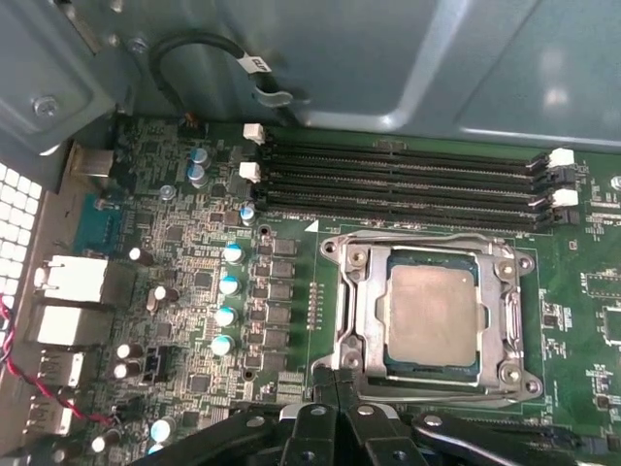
From where this photo was taken, how far away is the green motherboard @ (164,242)?
Answer: 184 mm
For this image, determine the depth of the cpu cover @ (506,316).
Answer: 173 mm
Compare the depth of point (298,65) and point (223,207); which is closer to the camera?
Answer: Point (298,65)
Can you tell how far point (374,271) is from the camera?
Answer: 175 mm
Tell which is farther away: point (162,177) or point (518,80).
Answer: Point (162,177)
Compute the depth of point (543,16) in camera coordinates.
Answer: 124 mm
Could you estimate how far point (377,112) is from the camera?
Answer: 191 mm
